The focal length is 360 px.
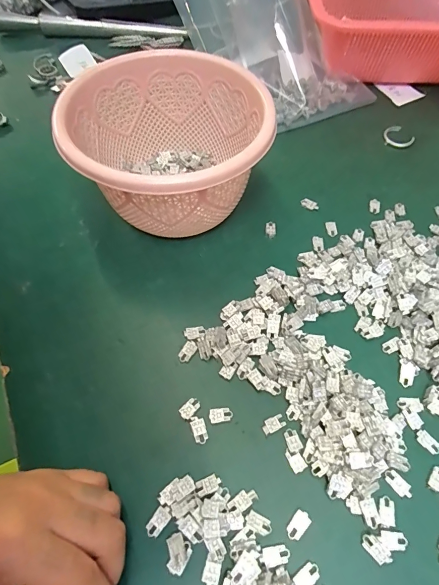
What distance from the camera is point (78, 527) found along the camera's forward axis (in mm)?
171

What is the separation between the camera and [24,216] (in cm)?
31.1

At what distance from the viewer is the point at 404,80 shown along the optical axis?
41.6 centimetres

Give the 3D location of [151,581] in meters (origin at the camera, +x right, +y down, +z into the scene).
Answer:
(-0.034, 0.147, 0.188)

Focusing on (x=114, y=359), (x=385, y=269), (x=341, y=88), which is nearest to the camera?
(x=114, y=359)

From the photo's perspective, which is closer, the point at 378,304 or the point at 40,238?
the point at 378,304

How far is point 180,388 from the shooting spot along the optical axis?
23.9 centimetres

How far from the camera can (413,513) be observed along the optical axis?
20.1 cm

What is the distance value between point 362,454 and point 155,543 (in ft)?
0.402

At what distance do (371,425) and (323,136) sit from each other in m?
0.292

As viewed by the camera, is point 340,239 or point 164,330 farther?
point 340,239

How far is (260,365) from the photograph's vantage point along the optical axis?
242 mm

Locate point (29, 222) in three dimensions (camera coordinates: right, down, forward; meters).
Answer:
(-0.156, -0.058, 0.307)

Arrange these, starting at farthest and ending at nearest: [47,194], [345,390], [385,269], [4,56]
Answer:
[4,56] → [47,194] → [385,269] → [345,390]

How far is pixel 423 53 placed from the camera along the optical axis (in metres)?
0.387

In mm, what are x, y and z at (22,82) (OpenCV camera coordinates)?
(-221, -236, 416)

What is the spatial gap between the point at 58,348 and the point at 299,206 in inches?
8.89

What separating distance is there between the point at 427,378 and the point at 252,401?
0.119 metres

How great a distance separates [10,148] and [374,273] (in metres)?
0.360

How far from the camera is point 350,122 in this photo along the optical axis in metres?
0.388

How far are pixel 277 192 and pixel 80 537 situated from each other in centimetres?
28.3

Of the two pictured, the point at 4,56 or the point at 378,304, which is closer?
the point at 378,304

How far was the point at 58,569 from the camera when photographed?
0.512ft
